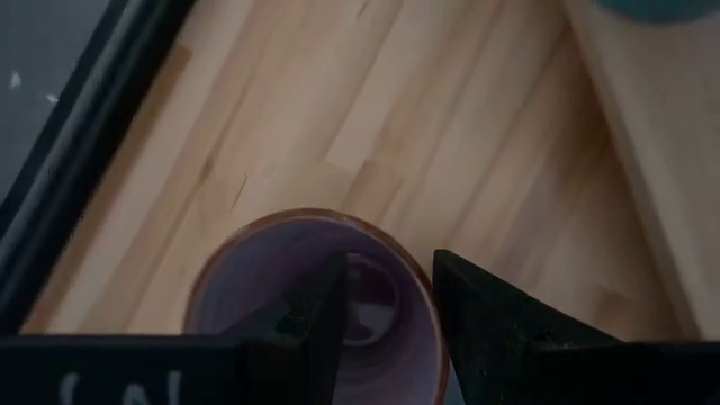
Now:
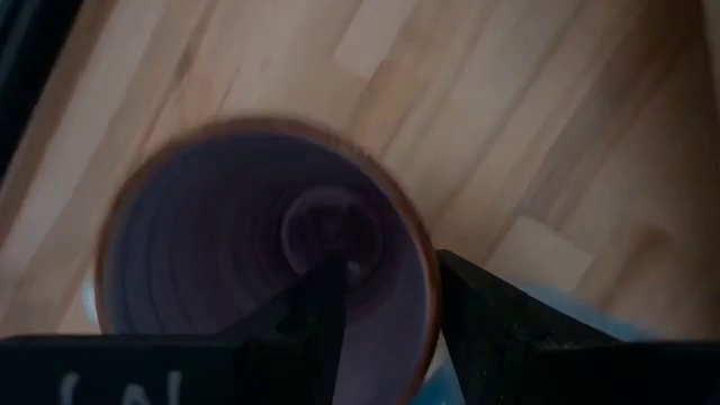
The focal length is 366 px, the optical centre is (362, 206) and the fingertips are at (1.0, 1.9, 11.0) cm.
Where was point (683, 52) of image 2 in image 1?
[607, 146]
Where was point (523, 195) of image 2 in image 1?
[498, 256]
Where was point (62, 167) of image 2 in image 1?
[100, 264]
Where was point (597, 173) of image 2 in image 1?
[556, 242]
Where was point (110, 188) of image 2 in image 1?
[140, 280]
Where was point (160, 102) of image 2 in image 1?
[182, 207]
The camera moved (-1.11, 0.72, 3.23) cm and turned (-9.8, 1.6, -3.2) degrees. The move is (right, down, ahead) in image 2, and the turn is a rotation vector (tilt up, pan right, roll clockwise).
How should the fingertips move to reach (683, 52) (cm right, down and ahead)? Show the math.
Match in image 1: (607, 146)
Lens distortion: small
With the camera's turn undone = (607, 146) rotated by (9.8, -1.6, 3.2) degrees = (607, 95)
Parallax in x = 607 - 683 = -76 px
Pixels from centre = 607 - 362 = 245 px
Depth = (focal length · move right - pixels from centre · move ahead) / parallax = (366 · (-1.11) - 245 · 3.23) / (-76) = (-406.26 - 791.35) / (-76) = -1197.61 / (-76) = 15.8 cm
Right of the camera ≈ 14.1 cm
Down from the camera ≈ -6.7 cm
Offset = (right, down, depth) - fingertips = (14.1, -6.7, 15.8) - (1.0, 1.9, 11.0) = (13.1, -8.6, 4.8) cm
Between the fingers? no
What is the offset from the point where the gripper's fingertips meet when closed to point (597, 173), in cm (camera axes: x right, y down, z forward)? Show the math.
Match in image 1: (556, 242)
Lens distortion: small
With the camera's turn undone = (556, 242) rotated by (9.8, -1.6, 3.2) degrees = (542, 190)
Parallax in x = 542 - 597 = -55 px
Pixels from centre = 542 - 362 = 180 px
Depth = (focal length · move right - pixels from centre · move ahead) / parallax = (366 · (-1.11) - 180 · 3.23) / (-55) = (-406.26 - 581.4) / (-55) = -987.66 / (-55) = 18.0 cm
Right of the camera ≈ 11.8 cm
Down from the camera ≈ -1.6 cm
Offset = (right, down, depth) - fingertips = (11.8, -1.6, 18.0) - (1.0, 1.9, 11.0) = (10.8, -3.5, 7.0) cm
Between the fingers? no
